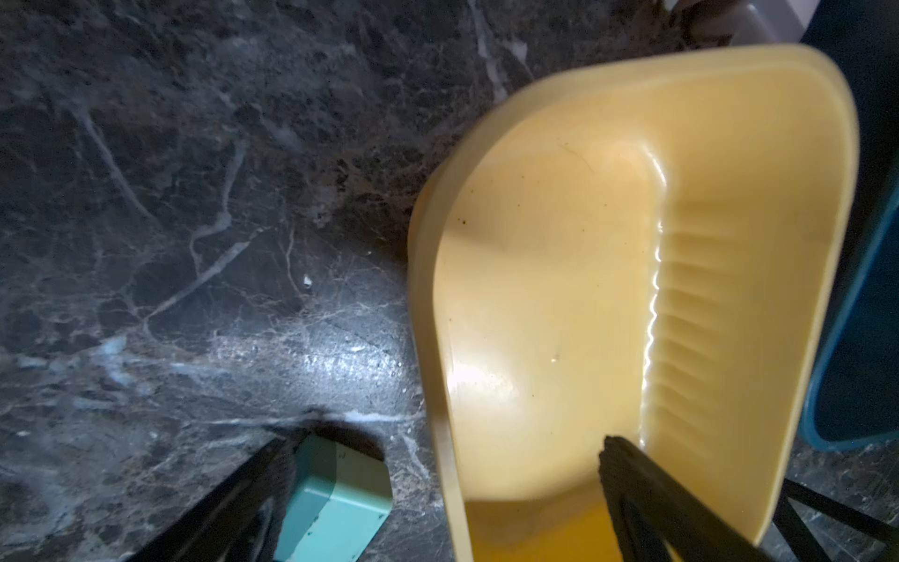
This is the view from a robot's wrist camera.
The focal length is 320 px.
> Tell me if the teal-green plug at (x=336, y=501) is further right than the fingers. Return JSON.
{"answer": false}
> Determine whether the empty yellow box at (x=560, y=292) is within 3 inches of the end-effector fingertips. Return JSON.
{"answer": false}
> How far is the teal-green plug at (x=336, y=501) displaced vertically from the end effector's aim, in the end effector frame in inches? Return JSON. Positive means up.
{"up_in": -2.0}
